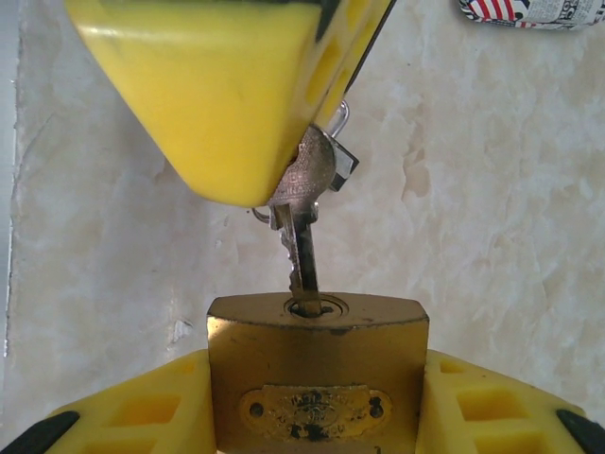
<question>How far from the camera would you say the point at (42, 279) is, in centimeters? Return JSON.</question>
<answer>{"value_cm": 22.4}</answer>
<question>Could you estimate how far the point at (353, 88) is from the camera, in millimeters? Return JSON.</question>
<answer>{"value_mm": 281}</answer>
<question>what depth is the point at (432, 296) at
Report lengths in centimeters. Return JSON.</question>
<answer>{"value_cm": 32.2}</answer>
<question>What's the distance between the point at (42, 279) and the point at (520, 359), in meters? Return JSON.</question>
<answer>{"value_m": 0.411}</answer>
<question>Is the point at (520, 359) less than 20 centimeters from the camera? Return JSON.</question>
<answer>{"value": false}</answer>
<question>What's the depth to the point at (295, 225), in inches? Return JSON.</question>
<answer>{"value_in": 3.1}</answer>
